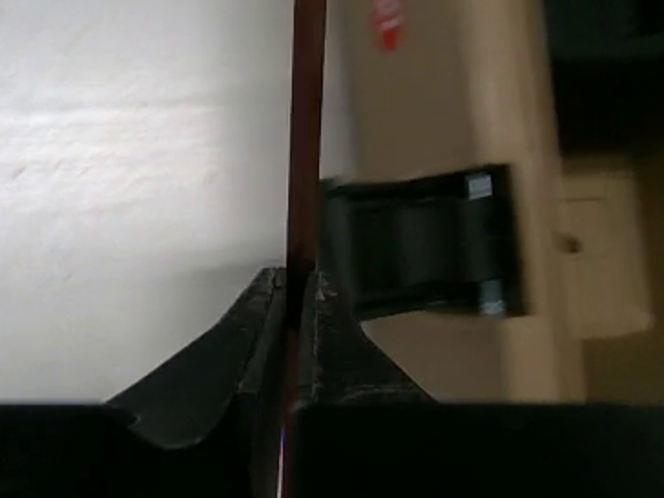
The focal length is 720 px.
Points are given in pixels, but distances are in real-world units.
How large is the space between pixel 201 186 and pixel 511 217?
0.18m

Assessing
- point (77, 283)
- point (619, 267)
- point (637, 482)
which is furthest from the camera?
point (619, 267)

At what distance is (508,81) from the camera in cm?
23.3

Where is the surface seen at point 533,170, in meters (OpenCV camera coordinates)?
(0.066, -0.026, 0.236)

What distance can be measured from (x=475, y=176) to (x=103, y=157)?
193mm

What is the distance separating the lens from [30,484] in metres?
0.03

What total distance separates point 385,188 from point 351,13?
0.17m

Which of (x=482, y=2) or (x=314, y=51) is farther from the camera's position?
(x=482, y=2)

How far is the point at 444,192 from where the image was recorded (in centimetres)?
25.0

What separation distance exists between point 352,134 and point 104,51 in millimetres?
136

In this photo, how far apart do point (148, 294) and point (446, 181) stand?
6.74 inches

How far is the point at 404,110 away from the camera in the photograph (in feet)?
0.98

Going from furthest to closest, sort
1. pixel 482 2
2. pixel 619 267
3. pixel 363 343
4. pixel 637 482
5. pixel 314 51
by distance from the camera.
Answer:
1. pixel 619 267
2. pixel 482 2
3. pixel 314 51
4. pixel 363 343
5. pixel 637 482

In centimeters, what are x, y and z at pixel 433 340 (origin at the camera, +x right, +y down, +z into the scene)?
(3.9, 3.5, 28.0)

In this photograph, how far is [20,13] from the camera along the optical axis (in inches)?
13.16

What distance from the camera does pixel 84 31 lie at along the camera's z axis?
0.34m

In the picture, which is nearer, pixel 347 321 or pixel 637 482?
pixel 637 482

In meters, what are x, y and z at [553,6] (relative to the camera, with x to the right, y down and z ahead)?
(0.094, -0.103, 0.299)

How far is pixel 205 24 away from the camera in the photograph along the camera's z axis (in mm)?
369

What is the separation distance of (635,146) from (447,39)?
0.851 ft

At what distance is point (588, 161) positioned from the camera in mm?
459

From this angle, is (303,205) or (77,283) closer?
(303,205)

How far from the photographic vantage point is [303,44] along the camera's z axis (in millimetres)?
132
